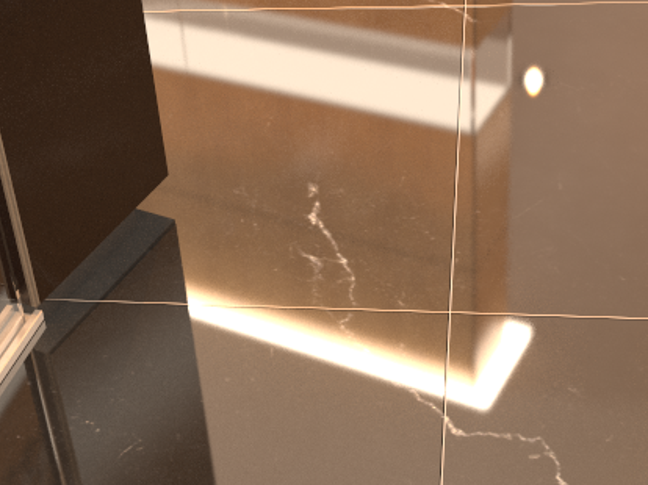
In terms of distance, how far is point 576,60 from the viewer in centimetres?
280

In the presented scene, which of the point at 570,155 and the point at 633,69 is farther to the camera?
the point at 633,69

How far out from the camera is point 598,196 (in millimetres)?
2447

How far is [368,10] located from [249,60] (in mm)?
309

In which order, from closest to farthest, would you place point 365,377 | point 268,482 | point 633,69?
point 268,482 → point 365,377 → point 633,69

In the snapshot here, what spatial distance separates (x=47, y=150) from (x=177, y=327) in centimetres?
36

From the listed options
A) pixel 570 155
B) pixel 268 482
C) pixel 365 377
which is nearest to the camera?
pixel 268 482

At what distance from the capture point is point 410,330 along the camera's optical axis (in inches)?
86.6

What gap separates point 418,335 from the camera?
86.2 inches

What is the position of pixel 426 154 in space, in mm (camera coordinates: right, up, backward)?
(185, 163, -2578)

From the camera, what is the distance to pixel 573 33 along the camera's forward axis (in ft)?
9.46

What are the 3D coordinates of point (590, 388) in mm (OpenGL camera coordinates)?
(383, -211, -2082)

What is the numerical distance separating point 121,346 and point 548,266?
0.70 meters

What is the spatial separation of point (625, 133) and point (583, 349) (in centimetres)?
59

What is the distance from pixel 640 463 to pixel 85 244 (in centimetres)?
93

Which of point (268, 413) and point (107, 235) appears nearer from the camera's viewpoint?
point (268, 413)

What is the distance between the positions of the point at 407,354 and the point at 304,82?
83 cm

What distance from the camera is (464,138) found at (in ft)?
8.57

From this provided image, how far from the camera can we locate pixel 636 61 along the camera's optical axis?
2783 millimetres

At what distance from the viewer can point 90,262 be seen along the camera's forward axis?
238 centimetres

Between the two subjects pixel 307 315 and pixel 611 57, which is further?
pixel 611 57

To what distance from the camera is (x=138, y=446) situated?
79.9 inches

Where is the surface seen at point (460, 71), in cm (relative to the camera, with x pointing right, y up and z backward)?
(27, 34, -280)
